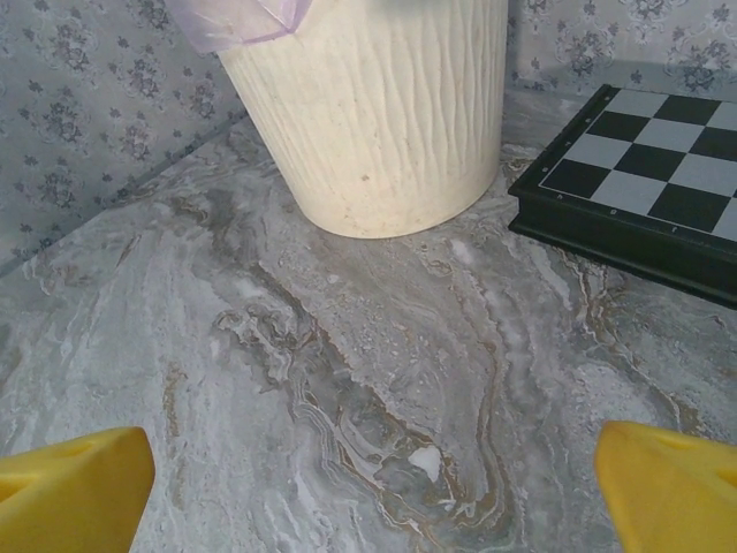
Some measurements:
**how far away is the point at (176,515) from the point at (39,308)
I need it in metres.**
~0.312 metres.

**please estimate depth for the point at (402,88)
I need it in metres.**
~0.296 metres.

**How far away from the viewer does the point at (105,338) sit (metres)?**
~0.415 metres.

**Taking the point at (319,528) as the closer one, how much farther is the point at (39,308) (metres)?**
~0.205 metres.

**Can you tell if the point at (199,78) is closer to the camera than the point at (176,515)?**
No.

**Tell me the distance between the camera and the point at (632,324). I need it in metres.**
~0.304 metres.

